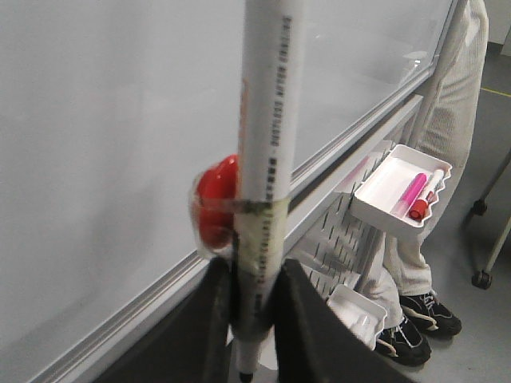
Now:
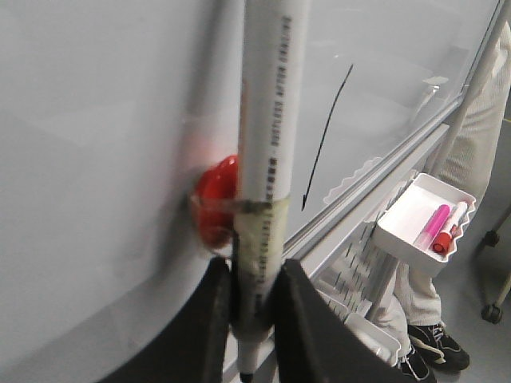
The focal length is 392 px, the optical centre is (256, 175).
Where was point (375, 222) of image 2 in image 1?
[352, 193]
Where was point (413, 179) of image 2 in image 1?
[390, 150]
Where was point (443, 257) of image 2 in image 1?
[419, 222]
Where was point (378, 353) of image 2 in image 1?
[365, 322]
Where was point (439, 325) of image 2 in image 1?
[430, 293]
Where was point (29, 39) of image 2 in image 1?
out of view
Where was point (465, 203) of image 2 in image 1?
[441, 171]
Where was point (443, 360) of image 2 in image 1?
[435, 327]
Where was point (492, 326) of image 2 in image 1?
[482, 292]
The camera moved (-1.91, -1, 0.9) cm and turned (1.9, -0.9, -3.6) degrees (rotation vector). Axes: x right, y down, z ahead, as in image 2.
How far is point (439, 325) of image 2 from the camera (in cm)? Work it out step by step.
Match in image 1: (430, 293)
Lens distortion: small
Corrected for the turn = (430, 293) rotated by (-1.9, 0.9, 3.6) degrees = (431, 319)
Parallax in x = 431 - 439 = -8 px, too small to triangulate
Estimated depth ~ 118.8 cm
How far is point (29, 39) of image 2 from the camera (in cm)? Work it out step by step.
Match in image 1: out of view, so can't triangulate
Estimated depth ~ 6.7 cm
